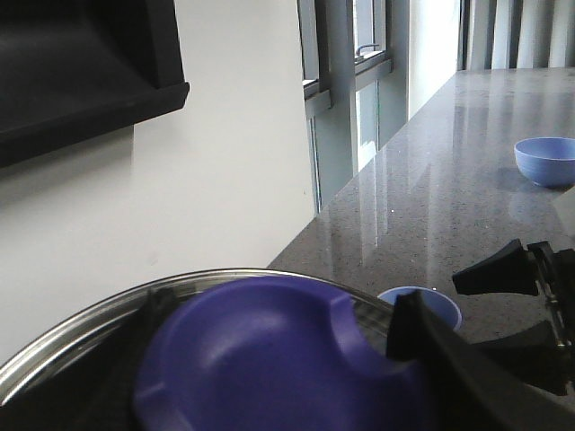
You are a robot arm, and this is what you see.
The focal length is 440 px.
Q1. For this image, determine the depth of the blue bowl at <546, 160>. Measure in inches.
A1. About 33.0 inches.

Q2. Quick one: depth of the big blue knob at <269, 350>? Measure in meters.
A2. About 0.109 meters.

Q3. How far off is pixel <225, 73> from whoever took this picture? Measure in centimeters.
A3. About 56.3 centimeters.

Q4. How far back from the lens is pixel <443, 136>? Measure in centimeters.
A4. About 129.2 centimeters.

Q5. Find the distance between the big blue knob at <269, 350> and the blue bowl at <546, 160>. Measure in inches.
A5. About 34.9 inches.

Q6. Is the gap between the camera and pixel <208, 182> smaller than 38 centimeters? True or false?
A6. False.

